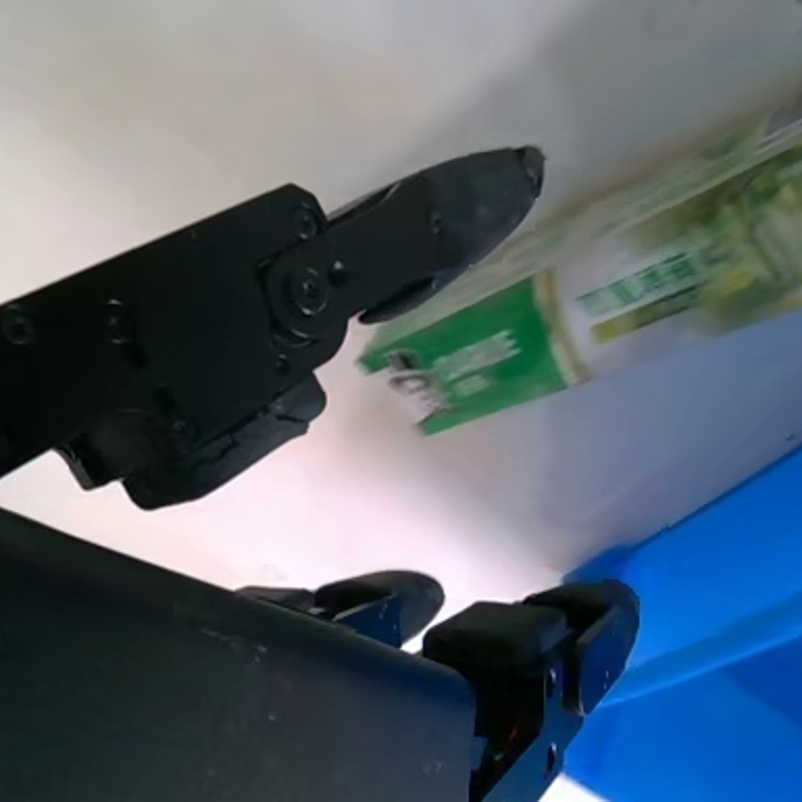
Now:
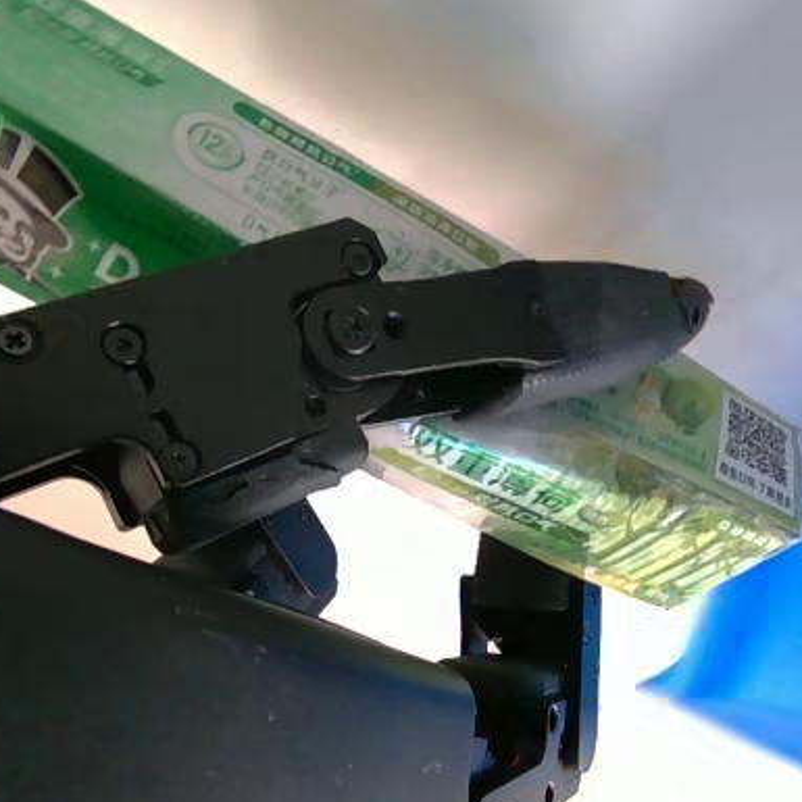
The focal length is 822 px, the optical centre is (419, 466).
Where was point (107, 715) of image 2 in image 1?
on the gripper
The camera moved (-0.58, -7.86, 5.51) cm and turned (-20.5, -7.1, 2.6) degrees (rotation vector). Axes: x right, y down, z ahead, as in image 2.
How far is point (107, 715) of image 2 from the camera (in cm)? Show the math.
Match in image 1: it moves with the camera, so can't triangulate
Depth by eye: about 6.0 cm
